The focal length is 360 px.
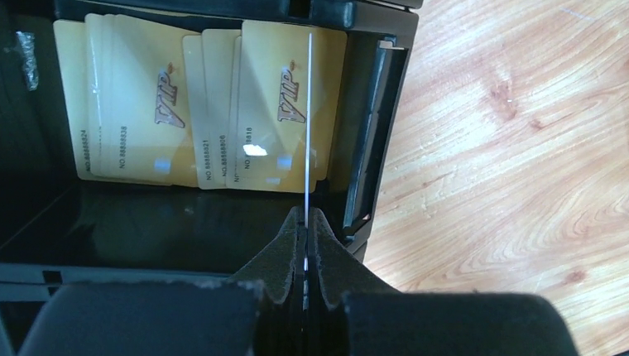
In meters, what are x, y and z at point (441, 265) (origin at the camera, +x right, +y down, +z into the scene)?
(0.093, 0.064, 0.263)

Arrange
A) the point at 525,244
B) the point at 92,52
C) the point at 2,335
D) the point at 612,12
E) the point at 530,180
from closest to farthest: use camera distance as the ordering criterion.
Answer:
1. the point at 2,335
2. the point at 92,52
3. the point at 612,12
4. the point at 530,180
5. the point at 525,244

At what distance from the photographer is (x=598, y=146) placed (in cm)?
23.0

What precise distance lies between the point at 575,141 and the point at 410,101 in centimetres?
11.5

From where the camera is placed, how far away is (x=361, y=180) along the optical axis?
0.578ft

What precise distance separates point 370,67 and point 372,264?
0.491 feet

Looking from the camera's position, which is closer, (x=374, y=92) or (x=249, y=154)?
(x=374, y=92)

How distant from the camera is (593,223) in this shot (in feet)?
0.846

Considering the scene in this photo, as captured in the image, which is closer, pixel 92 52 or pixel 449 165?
pixel 92 52

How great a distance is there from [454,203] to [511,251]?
2.63 inches

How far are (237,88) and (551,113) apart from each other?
0.617 feet

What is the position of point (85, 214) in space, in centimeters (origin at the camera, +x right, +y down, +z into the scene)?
(-11.4, 1.8, 17.6)

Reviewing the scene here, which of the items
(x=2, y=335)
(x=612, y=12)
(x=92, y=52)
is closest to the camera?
(x=2, y=335)

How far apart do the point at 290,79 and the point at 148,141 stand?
0.279 feet

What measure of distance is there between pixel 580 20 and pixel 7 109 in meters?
0.285

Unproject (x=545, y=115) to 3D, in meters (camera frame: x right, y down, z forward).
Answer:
(0.141, -0.038, 0.218)

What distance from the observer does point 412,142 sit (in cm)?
21.9

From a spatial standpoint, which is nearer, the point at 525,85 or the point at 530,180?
the point at 525,85

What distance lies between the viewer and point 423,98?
207mm

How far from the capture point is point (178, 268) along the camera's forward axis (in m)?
0.150

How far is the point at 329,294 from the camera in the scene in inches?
2.67

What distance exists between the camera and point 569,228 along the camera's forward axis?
258 mm

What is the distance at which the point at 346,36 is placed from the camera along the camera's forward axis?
0.184 metres
